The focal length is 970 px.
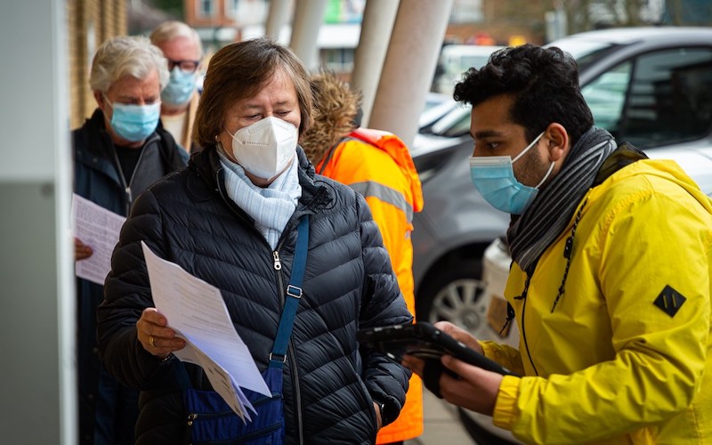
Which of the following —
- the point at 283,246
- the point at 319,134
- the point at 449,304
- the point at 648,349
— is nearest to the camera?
the point at 648,349

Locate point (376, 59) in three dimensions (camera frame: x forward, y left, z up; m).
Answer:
(5.73, -0.12, 0.97)

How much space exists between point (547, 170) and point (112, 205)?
2.04m

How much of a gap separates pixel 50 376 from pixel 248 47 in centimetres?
120

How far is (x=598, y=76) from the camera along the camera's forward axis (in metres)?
7.15

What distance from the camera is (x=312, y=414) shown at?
240 cm

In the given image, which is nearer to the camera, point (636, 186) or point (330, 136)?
point (636, 186)

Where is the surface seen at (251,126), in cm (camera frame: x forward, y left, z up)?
(249, 27, 25)

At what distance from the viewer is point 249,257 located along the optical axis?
7.79 feet

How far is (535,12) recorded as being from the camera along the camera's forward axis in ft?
131

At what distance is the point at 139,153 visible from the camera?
159 inches

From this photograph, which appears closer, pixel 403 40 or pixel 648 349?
pixel 648 349

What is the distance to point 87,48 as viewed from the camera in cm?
1108

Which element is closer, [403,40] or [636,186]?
[636,186]

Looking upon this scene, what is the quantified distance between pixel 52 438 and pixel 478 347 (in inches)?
50.7

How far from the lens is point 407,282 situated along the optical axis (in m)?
3.54

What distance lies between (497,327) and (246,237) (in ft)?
10.2

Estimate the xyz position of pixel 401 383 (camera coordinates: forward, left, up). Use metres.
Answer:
(2.72, -0.13, -0.45)

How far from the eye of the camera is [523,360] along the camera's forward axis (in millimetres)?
2467

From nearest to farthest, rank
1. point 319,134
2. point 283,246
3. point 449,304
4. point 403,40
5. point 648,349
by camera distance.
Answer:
point 648,349, point 283,246, point 319,134, point 403,40, point 449,304

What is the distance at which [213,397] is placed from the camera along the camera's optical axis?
2.33 metres

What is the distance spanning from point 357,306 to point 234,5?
6739 cm

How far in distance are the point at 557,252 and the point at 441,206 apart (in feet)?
15.5
